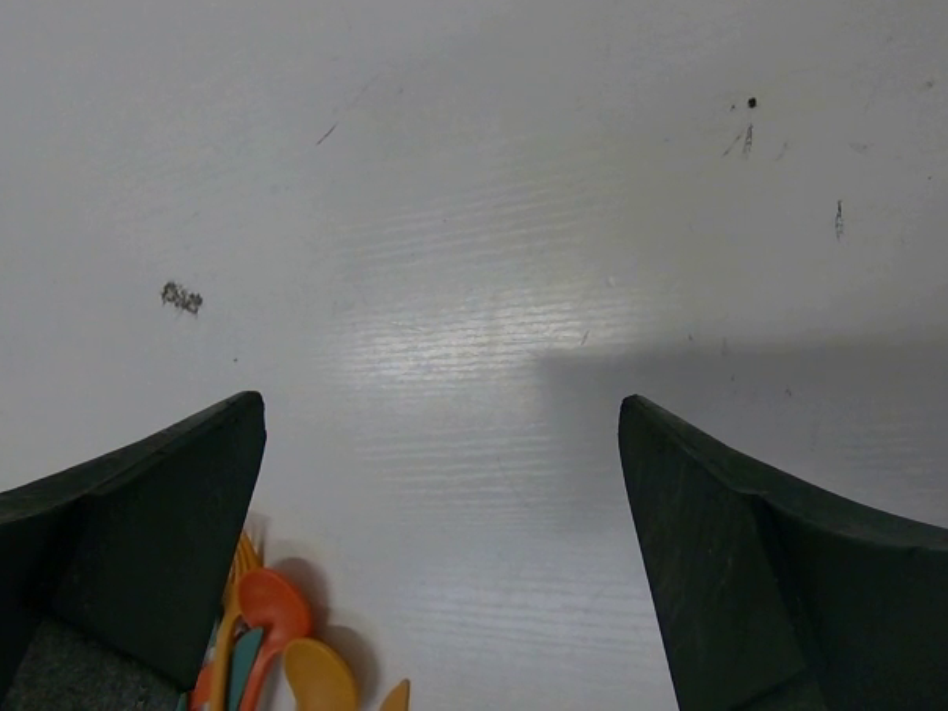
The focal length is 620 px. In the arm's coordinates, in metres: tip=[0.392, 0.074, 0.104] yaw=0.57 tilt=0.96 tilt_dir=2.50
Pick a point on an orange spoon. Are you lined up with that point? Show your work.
Orange spoon: pixel (272, 605)
Going straight down, the gripper lands at: (554, 384)
Error right in the image ≈ -0.129 m
Error up in the image ≈ -0.104 m
Image right, in the arm's axes = (cos(yaw), sin(yaw)) = (cos(0.57), sin(0.57)) = (0.842, 0.540)
Image up, in the arm's axes = (-sin(yaw), cos(yaw)) = (-0.540, 0.842)
Move = error right * image right + error up * image up = -0.129 * (0.842, 0.540) + (-0.104) * (-0.540, 0.842) = (-0.052, -0.157) m
Target = tip + move = (0.392, 0.074) + (-0.052, -0.157) = (0.340, -0.083) m
Length of the move = sqrt((-0.052)^2 + (-0.157)^2) = 0.165 m
Lined up (within 0.02 m)? 0.165 >= 0.02, so no
